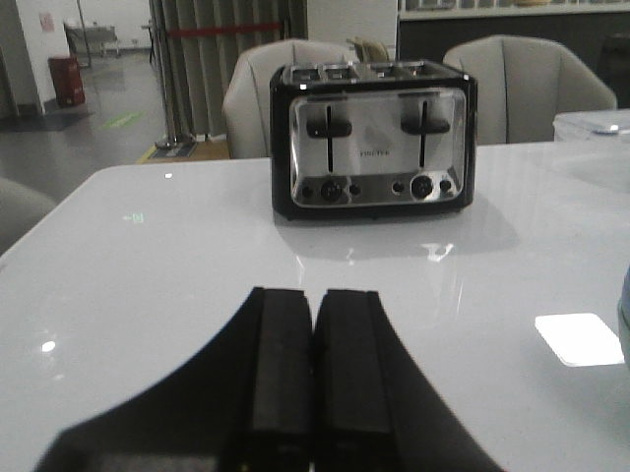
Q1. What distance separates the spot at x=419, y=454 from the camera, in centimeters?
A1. It's roughly 6.5cm from the lens.

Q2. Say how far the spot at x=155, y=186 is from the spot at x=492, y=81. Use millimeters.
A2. Close to 1080mm.

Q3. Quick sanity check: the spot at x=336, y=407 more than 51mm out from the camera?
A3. Yep.

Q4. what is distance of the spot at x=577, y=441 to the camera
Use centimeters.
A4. Looks like 31.0cm.

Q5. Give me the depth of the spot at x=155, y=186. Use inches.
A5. Close to 31.4in.

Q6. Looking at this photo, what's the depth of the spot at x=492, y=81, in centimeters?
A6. Maybe 144.5cm.

